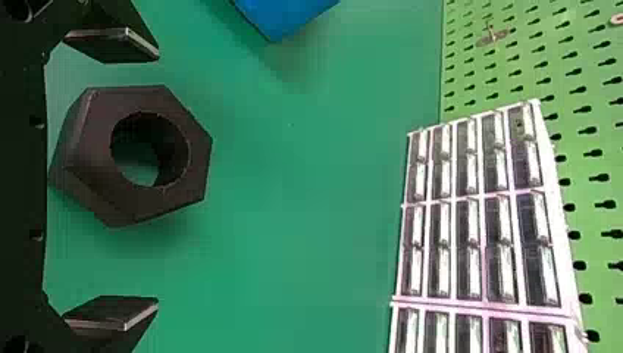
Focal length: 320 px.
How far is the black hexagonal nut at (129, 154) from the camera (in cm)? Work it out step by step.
Actual size ≈ 8.6 cm
Edges: (127, 87), (132, 222)
Size in pixels = √((132 − 127)² + (222 − 87)²) = 135 px
Depth = focal length × actual size / size in pixels = 320 × 8.6 / 135 = 20.4 cm
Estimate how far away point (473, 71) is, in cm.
81.7
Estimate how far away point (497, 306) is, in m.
0.402
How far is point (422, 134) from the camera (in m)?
0.610
